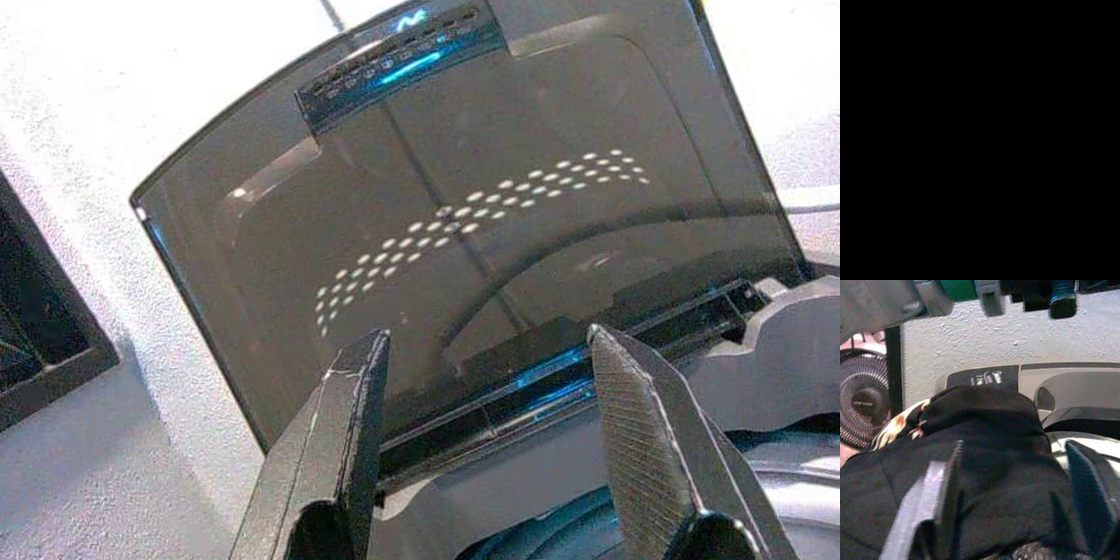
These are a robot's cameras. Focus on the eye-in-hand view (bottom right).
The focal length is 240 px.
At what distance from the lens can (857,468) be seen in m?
0.20

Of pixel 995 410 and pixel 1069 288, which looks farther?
pixel 995 410

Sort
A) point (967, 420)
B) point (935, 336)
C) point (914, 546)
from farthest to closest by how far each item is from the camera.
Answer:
point (935, 336) > point (967, 420) > point (914, 546)

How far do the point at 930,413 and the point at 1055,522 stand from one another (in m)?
0.16

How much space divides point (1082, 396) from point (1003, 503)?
301 mm

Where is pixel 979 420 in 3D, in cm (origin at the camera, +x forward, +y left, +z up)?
(22.6, 0.0, 0.0)

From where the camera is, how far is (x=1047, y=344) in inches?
21.50

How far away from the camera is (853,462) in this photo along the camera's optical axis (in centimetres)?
20.8

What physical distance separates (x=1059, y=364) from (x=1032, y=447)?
0.709 ft

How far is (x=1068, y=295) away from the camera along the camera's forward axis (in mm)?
125

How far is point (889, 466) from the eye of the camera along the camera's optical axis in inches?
7.08

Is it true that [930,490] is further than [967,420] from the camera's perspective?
No

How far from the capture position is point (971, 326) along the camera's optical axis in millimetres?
519

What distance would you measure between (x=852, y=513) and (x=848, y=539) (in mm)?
15

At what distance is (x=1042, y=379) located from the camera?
0.34 meters

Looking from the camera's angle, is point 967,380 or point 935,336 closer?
point 967,380

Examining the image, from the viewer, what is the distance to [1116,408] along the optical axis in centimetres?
41.3

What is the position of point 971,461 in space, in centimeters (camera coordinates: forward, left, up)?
(17.0, 0.6, -3.0)

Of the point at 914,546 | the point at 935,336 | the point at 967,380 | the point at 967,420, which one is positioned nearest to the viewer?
the point at 914,546

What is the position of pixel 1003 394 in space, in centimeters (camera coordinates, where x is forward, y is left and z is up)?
(26.7, -2.7, 2.9)

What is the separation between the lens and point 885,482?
167mm

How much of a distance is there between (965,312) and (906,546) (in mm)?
512

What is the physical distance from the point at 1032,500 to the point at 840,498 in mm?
131
